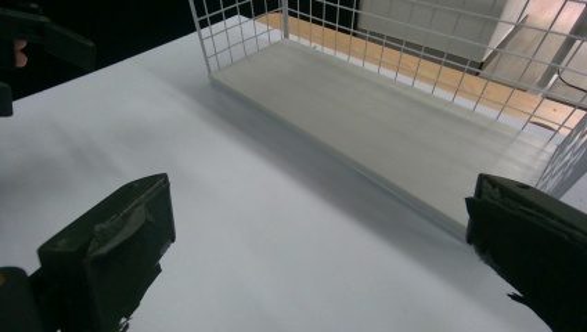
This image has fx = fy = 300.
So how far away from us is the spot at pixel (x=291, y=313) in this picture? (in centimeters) approximately 22cm
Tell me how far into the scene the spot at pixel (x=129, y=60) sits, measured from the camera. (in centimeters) approximately 49cm
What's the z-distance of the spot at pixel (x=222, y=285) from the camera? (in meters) approximately 0.23m
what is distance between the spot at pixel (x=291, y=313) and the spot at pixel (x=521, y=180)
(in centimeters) approximately 23cm
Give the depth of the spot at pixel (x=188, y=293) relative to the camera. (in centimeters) approximately 23cm
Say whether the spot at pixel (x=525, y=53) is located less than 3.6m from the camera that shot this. yes
